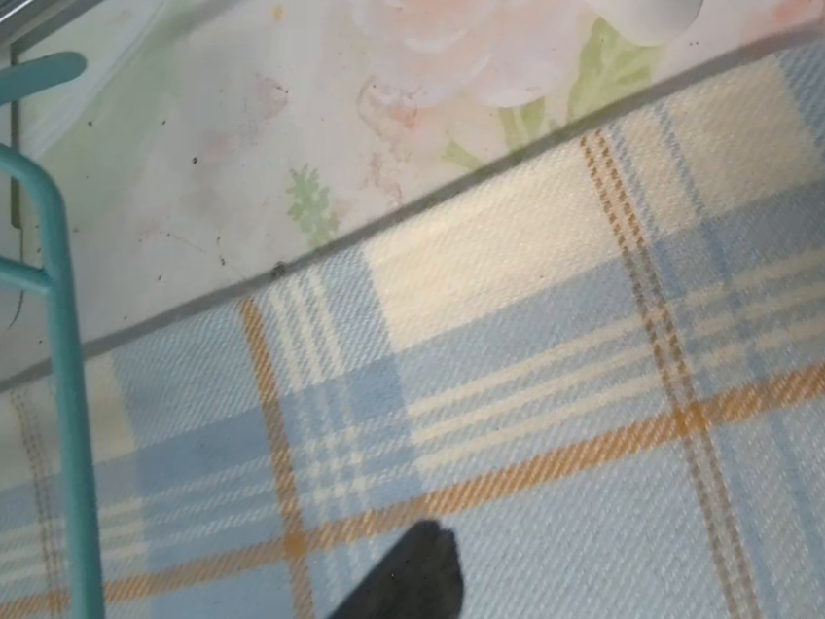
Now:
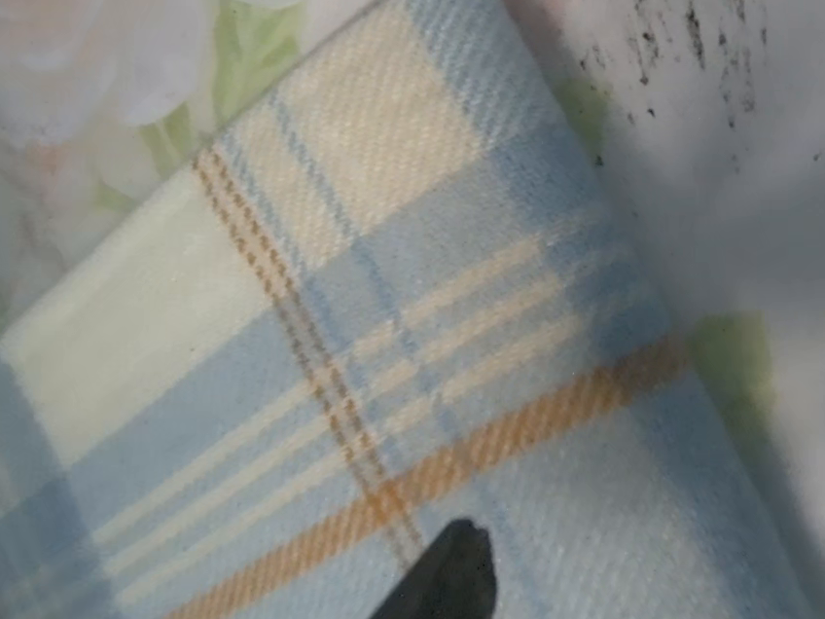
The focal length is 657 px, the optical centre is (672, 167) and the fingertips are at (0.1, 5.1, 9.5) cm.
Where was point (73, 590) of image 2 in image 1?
[376, 450]
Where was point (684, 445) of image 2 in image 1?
out of view
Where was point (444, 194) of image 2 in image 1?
[788, 198]
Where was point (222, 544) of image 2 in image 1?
[531, 431]
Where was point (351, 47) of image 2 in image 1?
[731, 83]
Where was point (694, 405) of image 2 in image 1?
out of view
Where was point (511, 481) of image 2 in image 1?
[803, 418]
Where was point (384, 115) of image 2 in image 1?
[751, 135]
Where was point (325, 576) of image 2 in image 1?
[620, 469]
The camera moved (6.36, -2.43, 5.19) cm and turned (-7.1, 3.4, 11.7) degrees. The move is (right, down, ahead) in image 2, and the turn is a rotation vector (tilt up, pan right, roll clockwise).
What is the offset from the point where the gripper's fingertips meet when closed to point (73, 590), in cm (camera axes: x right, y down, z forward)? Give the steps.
Same point in image 1: (376, 450)
Lens distortion: small
Without the rotation = (376, 450) rotated by (7.1, -3.4, -11.7) degrees = (399, 420)
Parallax in x = 399 − 73 = 326 px
Pixels from centre = 399 − 672 = -273 px
Depth = (focal length × move right − pixels from centre × move ahead) / parallax = (657 × 6.36 − (-273) × 5.19) / 326 = (4178.52 − (-1416.87)) / 326 = 5595.39 / 326 = 17.2 cm
Right of the camera ≈ -15.8 cm
Down from the camera ≈ 10.3 cm
Offset = (right, down, depth) − fingertips = (-15.8, 10.3, 17.2) − (0.1, 5.1, 9.5) = (-15.9, 5.2, 7.7) cm
Between the fingers? no
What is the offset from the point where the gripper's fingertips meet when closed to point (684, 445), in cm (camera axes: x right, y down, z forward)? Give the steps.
Same point in image 1: out of view, so can't triangulate
Estimated depth ≈ 12.4 cm
Right of the camera ≈ 0.2 cm
Down from the camera ≈ 4.9 cm
Offset = (right, down, depth) − fingertips = (0.2, 4.9, 12.4) − (0.1, 5.1, 9.5) = (0.1, -0.2, 2.9) cm
Between the fingers? no
